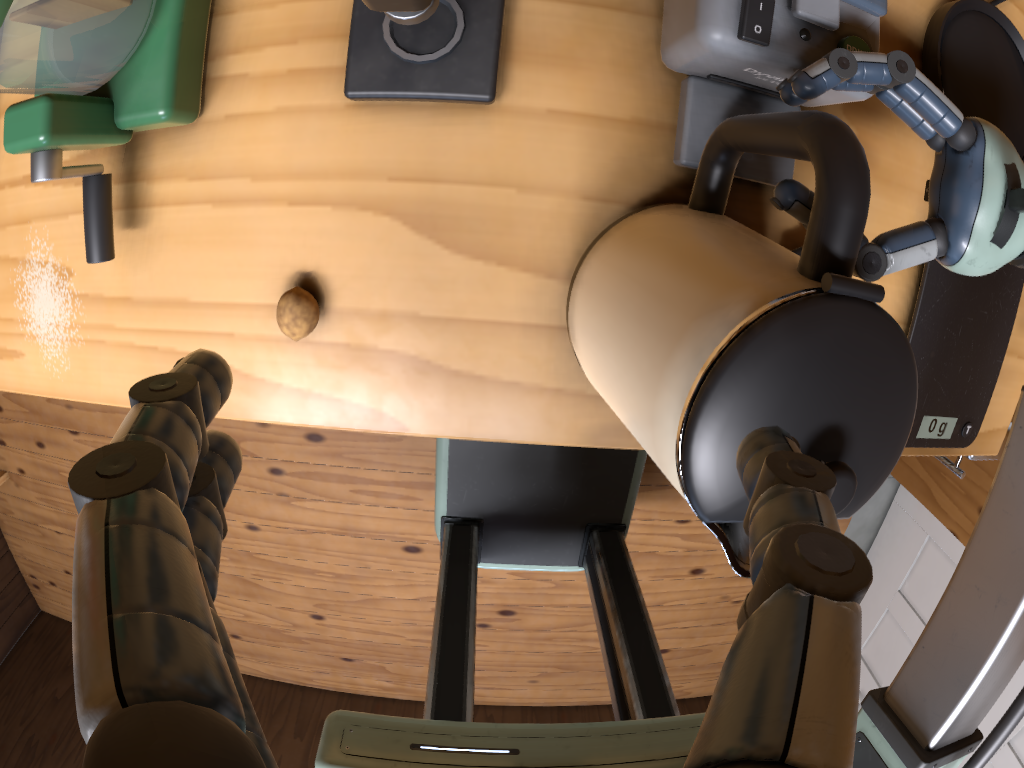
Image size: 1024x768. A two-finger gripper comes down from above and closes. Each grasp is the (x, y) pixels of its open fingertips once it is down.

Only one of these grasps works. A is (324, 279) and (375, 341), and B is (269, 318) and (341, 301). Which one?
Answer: B

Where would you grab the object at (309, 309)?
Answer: [[274, 311], [334, 306]]

